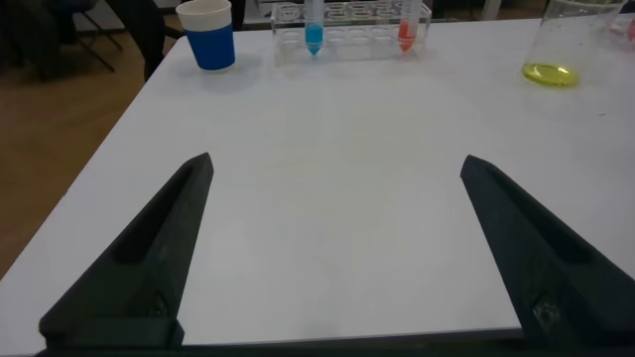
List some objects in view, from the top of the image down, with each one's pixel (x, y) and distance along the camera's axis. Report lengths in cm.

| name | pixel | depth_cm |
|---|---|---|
| black chair | [143, 20] | 80.8 |
| blue and white cup | [206, 24] | 44.3 |
| clear test tube rack | [355, 30] | 56.0 |
| glass beaker | [570, 32] | 39.1 |
| plastic test tube | [405, 43] | 50.0 |
| plastic test tube | [316, 44] | 49.4 |

